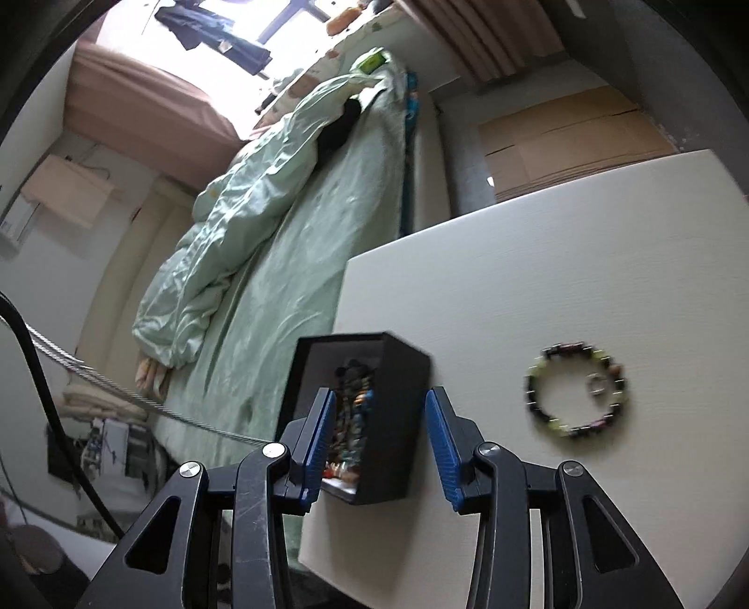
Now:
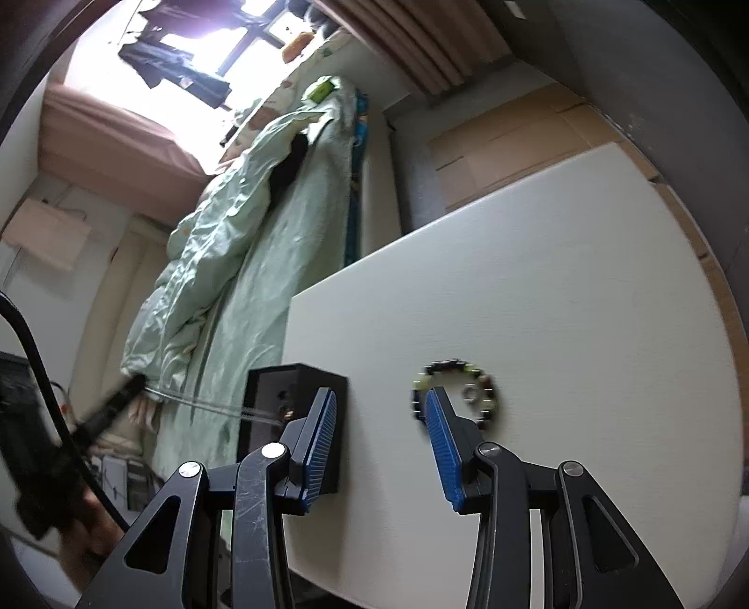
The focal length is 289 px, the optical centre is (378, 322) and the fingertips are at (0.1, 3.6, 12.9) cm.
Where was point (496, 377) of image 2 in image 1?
[626, 367]
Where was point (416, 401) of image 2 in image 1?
[530, 390]
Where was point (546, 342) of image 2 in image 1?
[672, 333]
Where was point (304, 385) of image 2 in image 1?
[388, 359]
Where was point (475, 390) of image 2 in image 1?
[602, 381]
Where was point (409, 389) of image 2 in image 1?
[523, 375]
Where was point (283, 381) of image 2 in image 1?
[340, 354]
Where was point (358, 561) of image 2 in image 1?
[426, 580]
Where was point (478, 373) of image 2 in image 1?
[607, 361]
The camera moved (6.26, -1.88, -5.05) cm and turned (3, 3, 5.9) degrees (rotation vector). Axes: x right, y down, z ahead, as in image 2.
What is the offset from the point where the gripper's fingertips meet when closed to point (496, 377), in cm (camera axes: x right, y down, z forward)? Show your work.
Same point in image 1: (626, 367)
Lens distortion: too large to triangulate
Estimated depth ≈ 17.9 cm
Right of the camera ≈ 7.9 cm
Down from the camera ≈ 3.6 cm
From the fingertips = (right, down, depth) − fingertips = (7.9, 3.6, 17.9) − (0.1, 3.6, 12.9) = (7.8, 0.0, 5.0) cm
Between the fingers? no
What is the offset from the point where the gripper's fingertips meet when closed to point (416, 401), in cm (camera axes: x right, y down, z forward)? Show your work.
Same point in image 1: (530, 390)
Lens distortion: too large to triangulate
Estimated depth ≈ 21.4 cm
Right of the camera ≈ 2.9 cm
Down from the camera ≈ 6.0 cm
From the fingertips = (right, down, depth) − fingertips = (2.9, 6.0, 21.4) − (0.1, 3.6, 12.9) = (2.8, 2.4, 8.5) cm
Between the fingers? no
